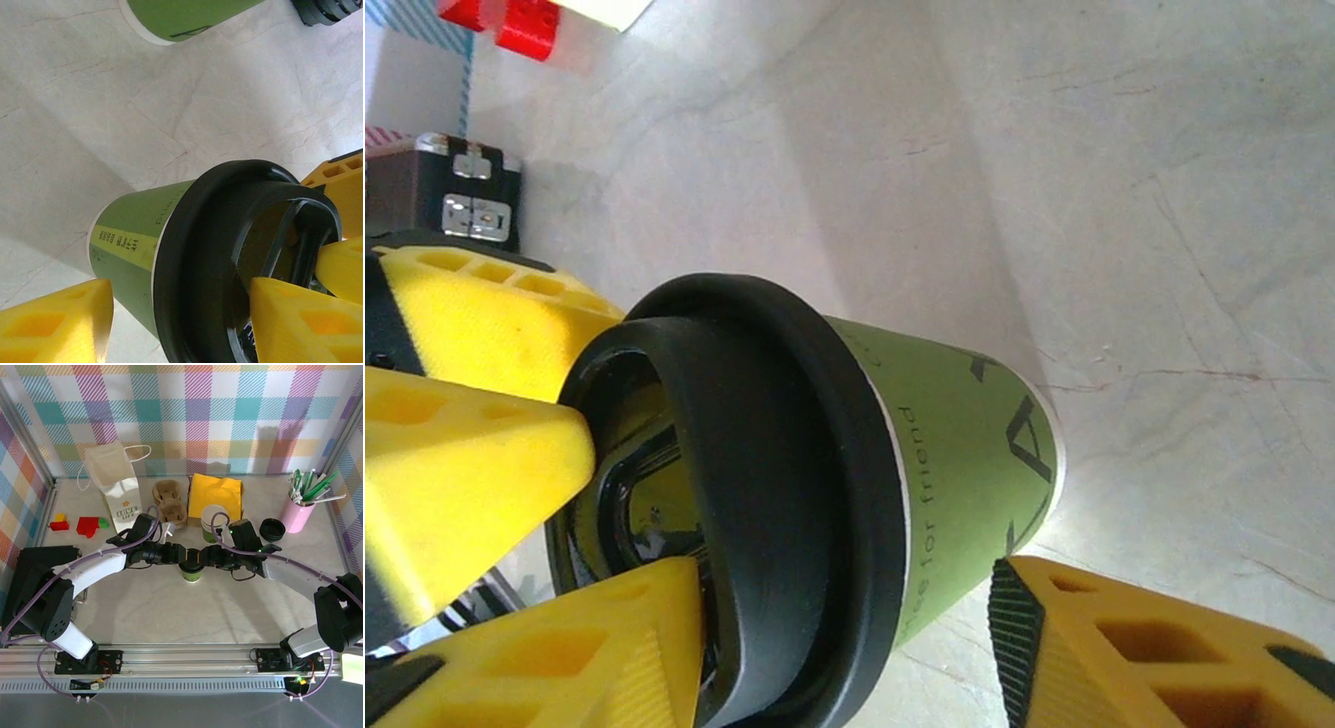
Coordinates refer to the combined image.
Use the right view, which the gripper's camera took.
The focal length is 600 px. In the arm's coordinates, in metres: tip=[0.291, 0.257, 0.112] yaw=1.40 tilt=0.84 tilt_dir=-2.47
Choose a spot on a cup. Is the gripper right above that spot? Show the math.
Cup: pixel (971, 457)
Where the gripper would land: (851, 590)
Error right in the image ~ 0.008 m
Error up in the image ~ 0.020 m
Image right, in the arm's axes = (cos(yaw), sin(yaw)) = (cos(1.40), sin(1.40)) = (0.170, 0.985)
Image up, in the arm's axes = (-sin(yaw), cos(yaw)) = (-0.985, 0.170)
Move = error right * image right + error up * image up = 0.008 * (0.170, 0.985) + 0.020 * (-0.985, 0.170) = (-0.018, 0.011) m
New position = tip + move = (0.291, 0.257) + (-0.018, 0.011) = (0.273, 0.268) m
Length of the move = sqrt((-0.018)**2 + 0.011**2) = 0.021 m
Lined up (within 0.02 m)? 0.021 >= 0.02, so no
